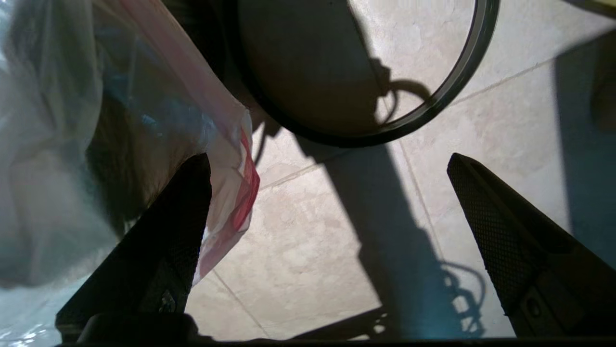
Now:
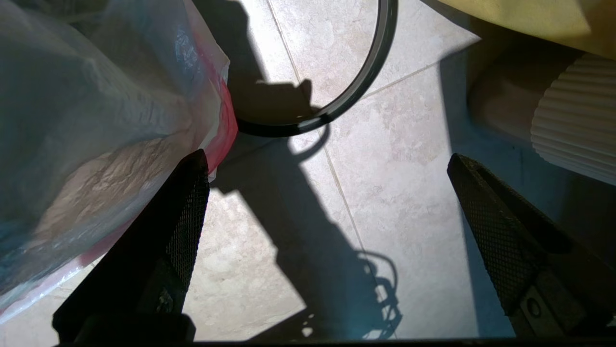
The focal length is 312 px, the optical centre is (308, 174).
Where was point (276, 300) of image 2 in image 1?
[350, 296]
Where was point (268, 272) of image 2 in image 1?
[343, 270]
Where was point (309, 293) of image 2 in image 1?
[382, 294]
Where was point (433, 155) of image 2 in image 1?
[538, 166]
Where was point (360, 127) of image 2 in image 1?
[446, 135]
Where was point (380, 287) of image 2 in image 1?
[461, 298]
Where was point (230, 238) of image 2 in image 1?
[307, 237]
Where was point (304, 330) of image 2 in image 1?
[376, 327]
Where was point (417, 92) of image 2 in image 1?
[522, 95]
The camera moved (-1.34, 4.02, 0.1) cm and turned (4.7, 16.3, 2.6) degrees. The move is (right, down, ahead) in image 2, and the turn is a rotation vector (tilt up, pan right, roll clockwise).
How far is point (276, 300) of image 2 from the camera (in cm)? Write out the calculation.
In image 1: (350, 296)
Lens distortion: small
Without the rotation = (350, 296) rotated by (-4.7, -16.3, -2.6) degrees = (267, 327)
Disparity in y = 327 - 300 = 27 px
Pixels from centre = 327 - 174 = 153 px
Depth = (focal length · move down - pixels from centre · move ahead) / disparity = (312 · 4.02 - 153 · 0.1) / 27 = (1254.24 - 15.3) / 27 = 1238.94 / 27 = 45.9 cm
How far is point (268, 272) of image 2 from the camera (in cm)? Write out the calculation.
In image 1: (343, 270)
Lens distortion: small
Without the rotation = (343, 270) rotated by (-4.7, -16.3, -2.6) degrees = (258, 300)
Disparity in y = 300 - 272 = 28 px
Pixels from centre = 300 - 174 = 126 px
Depth = (focal length · move down - pixels from centre · move ahead) / disparity = (312 · 4.02 - 126 · 0.1) / 28 = (1254.24 - 12.6) / 28 = 1241.64 / 28 = 44.3 cm
